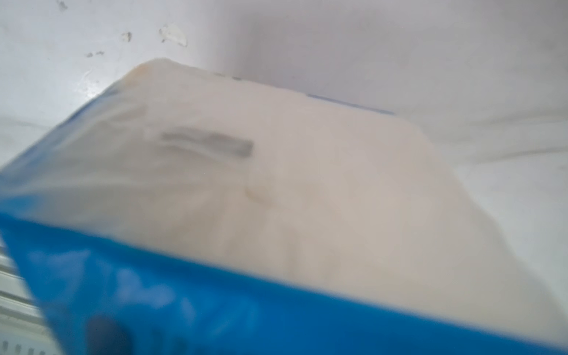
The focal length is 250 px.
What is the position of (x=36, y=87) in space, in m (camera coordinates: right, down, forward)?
(-0.131, -0.045, 0.112)

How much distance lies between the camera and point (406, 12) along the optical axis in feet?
0.41

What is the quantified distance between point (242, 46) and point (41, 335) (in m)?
0.28

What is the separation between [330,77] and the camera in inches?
5.24

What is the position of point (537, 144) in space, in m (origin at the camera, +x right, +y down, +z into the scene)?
(0.148, -0.018, 0.168)

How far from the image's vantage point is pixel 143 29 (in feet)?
0.36

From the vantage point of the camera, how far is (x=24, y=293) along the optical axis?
17.1cm

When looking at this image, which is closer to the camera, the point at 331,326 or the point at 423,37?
the point at 331,326

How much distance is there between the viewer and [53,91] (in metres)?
0.11

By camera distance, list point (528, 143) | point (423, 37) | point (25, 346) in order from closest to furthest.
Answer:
point (423, 37), point (528, 143), point (25, 346)

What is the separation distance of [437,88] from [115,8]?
16.8cm

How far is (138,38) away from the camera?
0.363 feet

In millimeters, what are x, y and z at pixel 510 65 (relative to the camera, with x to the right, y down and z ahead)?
(116, -54, 144)

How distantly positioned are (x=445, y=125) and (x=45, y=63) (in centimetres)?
21.9

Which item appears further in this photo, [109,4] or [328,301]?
[109,4]

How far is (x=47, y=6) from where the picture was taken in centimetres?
9.9

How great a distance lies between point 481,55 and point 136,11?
0.17 meters

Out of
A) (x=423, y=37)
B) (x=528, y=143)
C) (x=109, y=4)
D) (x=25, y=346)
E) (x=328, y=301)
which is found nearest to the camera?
(x=328, y=301)

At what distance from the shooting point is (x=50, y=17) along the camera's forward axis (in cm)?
10.1

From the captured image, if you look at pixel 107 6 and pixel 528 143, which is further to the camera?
pixel 528 143

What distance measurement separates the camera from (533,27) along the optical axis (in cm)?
13.7

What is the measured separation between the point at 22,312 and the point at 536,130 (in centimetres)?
38.6

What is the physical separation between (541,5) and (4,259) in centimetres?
35.5
